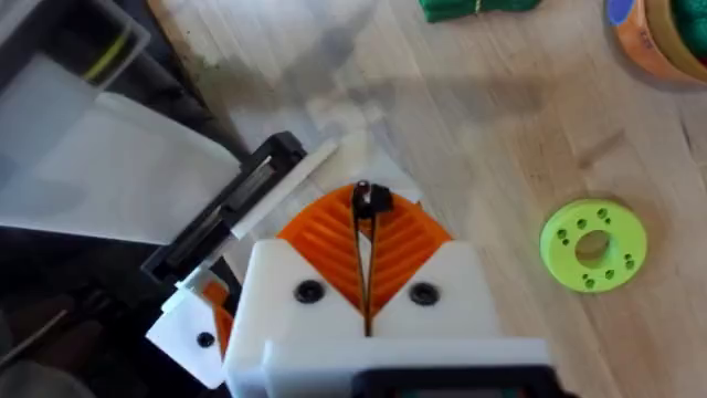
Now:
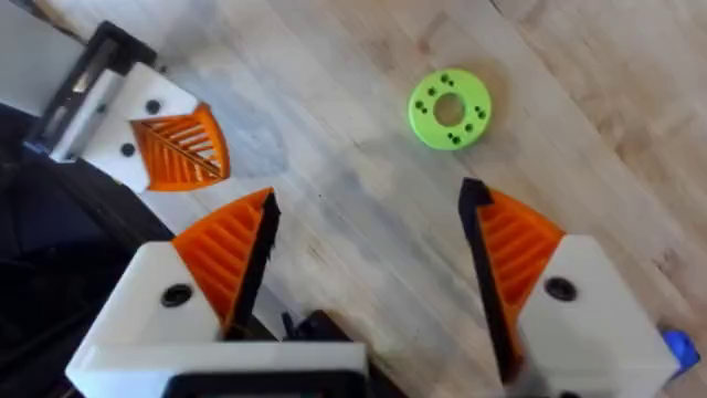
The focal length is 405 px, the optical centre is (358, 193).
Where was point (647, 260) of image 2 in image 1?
out of view
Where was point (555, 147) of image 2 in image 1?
[694, 317]
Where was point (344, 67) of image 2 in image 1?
[484, 161]
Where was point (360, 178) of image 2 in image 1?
hidden
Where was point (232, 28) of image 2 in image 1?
[368, 78]
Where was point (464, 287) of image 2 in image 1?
out of view
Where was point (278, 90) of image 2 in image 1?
[400, 164]
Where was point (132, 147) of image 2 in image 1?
hidden
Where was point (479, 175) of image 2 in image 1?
[597, 321]
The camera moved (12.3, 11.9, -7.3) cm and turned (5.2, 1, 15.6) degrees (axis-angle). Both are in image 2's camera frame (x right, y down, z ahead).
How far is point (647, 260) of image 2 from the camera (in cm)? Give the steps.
Match in image 1: out of view, so can't triangulate
Depth ~ 47.9 cm
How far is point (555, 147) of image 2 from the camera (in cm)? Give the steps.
Match in image 1: (694, 317)
Lens distortion: small
Corrected for the turn = (694, 317) rotated by (-5.2, -1, -15.6) degrees = (715, 260)
Shift in x = 715 - 555 = 160 px
Pixels from centre = 715 - 358 = 357 px
Depth = (focal length * move right - pixels from centre * move ahead) / shift = (405 * 12.3 - 357 * (-7.3)) / 160 = (4981.5 - (-2606.1)) / 160 = 7587.6 / 160 = 47.4 cm
